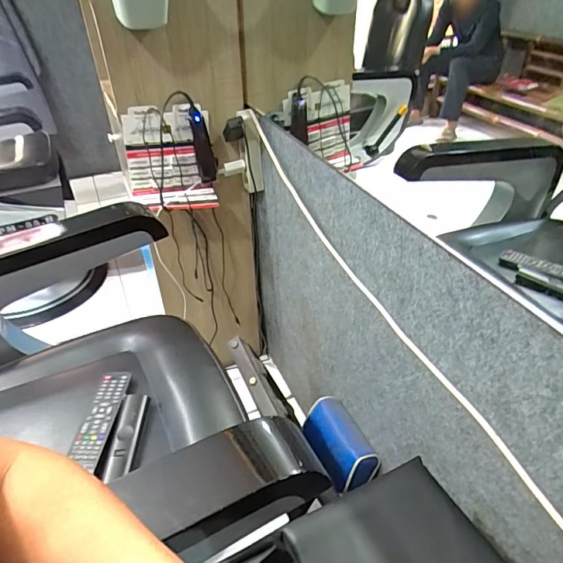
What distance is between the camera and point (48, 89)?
2236 mm

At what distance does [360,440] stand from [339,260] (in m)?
0.409

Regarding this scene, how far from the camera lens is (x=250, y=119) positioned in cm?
103.2

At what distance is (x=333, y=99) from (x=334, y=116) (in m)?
0.046

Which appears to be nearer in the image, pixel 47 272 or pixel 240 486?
pixel 240 486

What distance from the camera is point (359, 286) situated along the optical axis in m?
0.813

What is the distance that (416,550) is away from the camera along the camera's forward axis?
0.503 meters

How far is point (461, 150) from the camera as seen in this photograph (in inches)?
41.06

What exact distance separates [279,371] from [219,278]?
41.3 cm

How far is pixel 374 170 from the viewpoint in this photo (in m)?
2.155

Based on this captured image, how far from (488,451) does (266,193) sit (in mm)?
793

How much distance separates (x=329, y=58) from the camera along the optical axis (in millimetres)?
1067

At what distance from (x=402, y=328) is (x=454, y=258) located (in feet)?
0.606

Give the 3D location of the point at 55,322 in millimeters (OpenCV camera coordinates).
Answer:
(-978, 179, 1923)

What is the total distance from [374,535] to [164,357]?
0.442 m

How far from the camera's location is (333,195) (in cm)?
81.9

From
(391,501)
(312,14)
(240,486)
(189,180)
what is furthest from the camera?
(189,180)

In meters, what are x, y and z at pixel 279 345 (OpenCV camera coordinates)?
(-0.006, 0.205, 1.423)

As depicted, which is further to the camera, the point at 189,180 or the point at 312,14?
the point at 189,180

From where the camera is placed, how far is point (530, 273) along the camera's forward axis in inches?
37.44

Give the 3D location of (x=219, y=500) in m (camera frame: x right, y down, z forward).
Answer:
(-0.054, 0.191, 0.388)

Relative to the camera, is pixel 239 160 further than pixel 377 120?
No

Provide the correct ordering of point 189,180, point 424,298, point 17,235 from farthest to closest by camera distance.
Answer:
point 17,235
point 189,180
point 424,298
